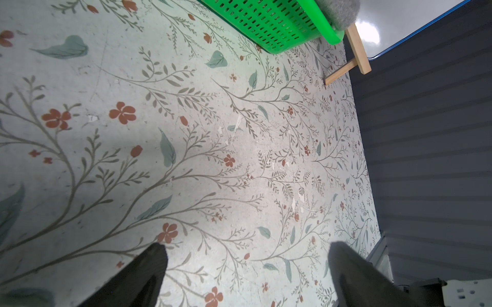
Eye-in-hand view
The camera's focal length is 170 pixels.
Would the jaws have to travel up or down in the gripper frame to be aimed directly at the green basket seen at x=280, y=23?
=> up
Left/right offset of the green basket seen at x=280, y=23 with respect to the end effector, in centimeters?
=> 4.4 cm right
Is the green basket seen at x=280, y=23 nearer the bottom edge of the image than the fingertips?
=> no
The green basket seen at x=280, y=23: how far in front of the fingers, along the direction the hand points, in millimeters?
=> approx. 195 mm
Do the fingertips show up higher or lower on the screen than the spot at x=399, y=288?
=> higher
